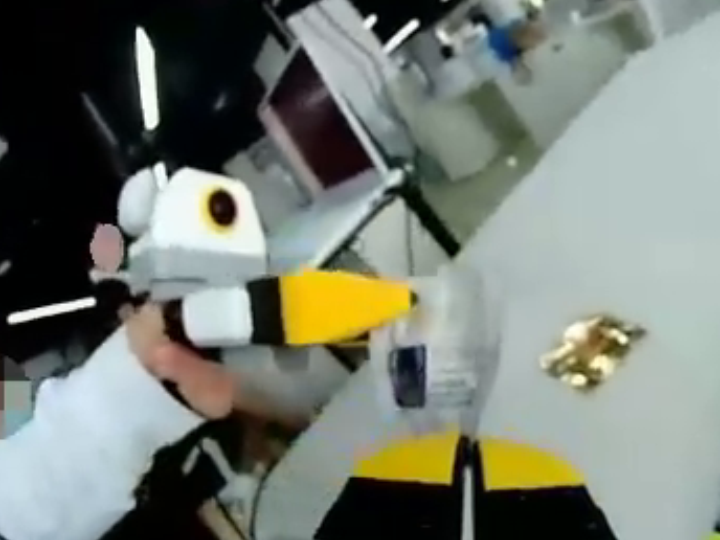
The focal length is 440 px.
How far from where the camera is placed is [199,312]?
0.582 ft

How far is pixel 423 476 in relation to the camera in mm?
85

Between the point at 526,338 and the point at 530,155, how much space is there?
2.859 m

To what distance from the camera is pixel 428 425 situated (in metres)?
0.142

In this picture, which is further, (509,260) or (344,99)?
(344,99)

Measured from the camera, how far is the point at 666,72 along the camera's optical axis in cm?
58.1

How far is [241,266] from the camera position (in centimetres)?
24.6

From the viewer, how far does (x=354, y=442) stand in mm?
412

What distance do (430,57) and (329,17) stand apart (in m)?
1.072

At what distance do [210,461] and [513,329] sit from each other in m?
1.122

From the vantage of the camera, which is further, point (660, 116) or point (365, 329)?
point (660, 116)

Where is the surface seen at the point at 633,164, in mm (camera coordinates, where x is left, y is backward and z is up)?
(-318, -440, 123)

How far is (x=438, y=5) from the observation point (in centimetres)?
375.2

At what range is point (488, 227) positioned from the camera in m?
0.600

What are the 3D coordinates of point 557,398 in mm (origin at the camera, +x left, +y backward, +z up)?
(-130, -272, -91)

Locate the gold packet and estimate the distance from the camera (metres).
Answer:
(591, 346), 0.284 metres

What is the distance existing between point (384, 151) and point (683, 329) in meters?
0.477

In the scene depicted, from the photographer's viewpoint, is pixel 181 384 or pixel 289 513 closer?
pixel 181 384

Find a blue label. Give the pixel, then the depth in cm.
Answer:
(421, 361), 14.7 cm
